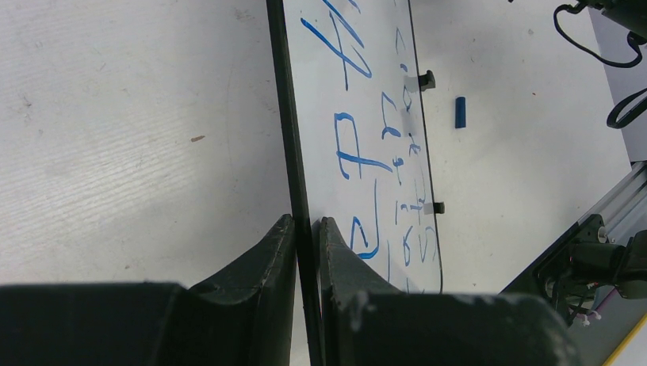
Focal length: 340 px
(1) Tell me the distance between the surface at column 36, row 251 and the surface at column 465, row 21. Use centimetres. No need to be exact.
Solution: Roughly 54 centimeters
(2) Is the surface at column 36, row 112 nearer than 20 centimeters to the camera or not? (yes/no)
Solution: No
(3) What's the distance from my viewpoint to the surface at column 191, row 17 (centimetres)? No need to be exact.
Solution: Roughly 31 centimeters
(4) How much is the distance from the surface at column 117, row 10 to the surface at column 191, row 17 (centimetres)? No need to be exact.
Solution: Roughly 6 centimeters
(5) Report the point-to-point distance between the surface at column 121, row 353 and the surface at column 614, row 314. Use centimetres. No need to be exact.
Solution: Roughly 82 centimeters
(6) Check if the surface at column 36, row 251 is closer to camera than the surface at column 121, row 353. (yes/no)
Solution: No
(7) nearer the camera? the surface at column 117, row 10 or the surface at column 614, row 314
Solution: The surface at column 117, row 10
(8) Give me the depth of the surface at column 465, row 21. Use centimetres. No need to be exact.
Solution: Roughly 47 centimeters
